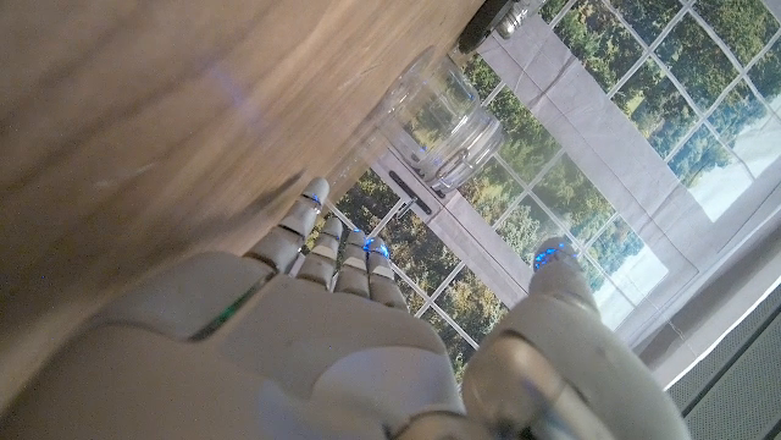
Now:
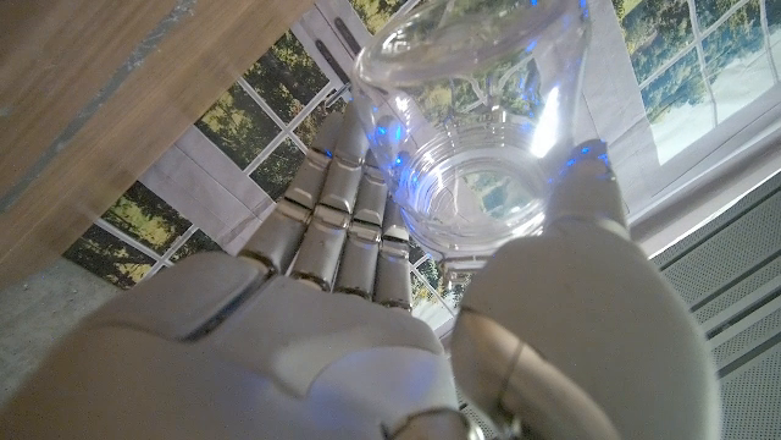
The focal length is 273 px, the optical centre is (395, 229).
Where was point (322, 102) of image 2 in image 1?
[395, 214]
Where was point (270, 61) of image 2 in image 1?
[355, 191]
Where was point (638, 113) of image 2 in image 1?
[672, 182]
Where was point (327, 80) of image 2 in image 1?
[398, 197]
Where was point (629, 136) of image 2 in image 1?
[670, 202]
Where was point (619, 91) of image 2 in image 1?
[647, 168]
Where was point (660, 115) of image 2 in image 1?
[694, 181]
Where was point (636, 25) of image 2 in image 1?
[644, 118]
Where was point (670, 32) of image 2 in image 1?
[676, 118]
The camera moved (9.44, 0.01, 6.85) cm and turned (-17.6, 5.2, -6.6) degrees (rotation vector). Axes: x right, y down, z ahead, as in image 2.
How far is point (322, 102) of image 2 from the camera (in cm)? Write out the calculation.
Match in image 1: (395, 214)
Lens distortion: small, but non-square pixels can throw off triangulation
Estimated depth ≈ 50.1 cm
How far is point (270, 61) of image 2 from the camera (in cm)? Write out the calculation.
Match in image 1: (355, 191)
Lens distortion: small, but non-square pixels can throw off triangulation
Estimated depth ≈ 46.7 cm
